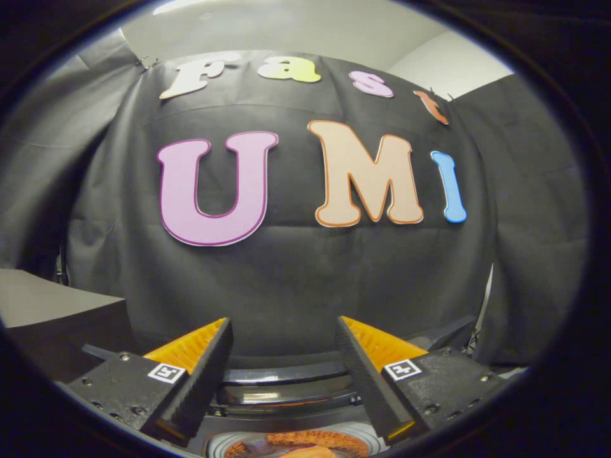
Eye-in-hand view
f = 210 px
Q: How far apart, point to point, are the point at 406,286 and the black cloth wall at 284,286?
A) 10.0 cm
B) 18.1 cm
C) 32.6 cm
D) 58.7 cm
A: C
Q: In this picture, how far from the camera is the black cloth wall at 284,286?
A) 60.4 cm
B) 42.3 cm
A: B
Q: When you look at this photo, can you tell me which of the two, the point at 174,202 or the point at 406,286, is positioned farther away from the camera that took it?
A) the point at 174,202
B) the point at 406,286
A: B
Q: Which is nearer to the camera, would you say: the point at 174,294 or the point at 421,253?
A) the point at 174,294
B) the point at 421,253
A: A
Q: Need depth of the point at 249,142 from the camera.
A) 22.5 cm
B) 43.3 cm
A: B
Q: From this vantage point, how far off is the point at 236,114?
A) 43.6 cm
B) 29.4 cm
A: A
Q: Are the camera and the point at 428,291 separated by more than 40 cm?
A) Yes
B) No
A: A
